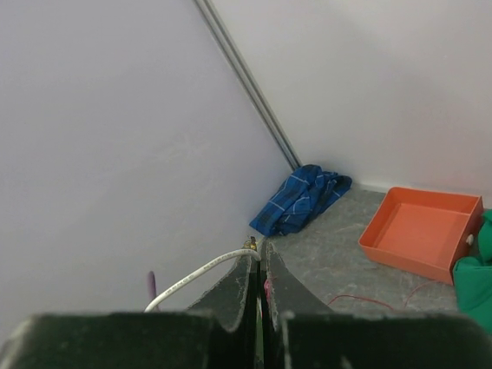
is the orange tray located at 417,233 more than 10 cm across yes
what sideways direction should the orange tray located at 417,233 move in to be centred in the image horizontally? left
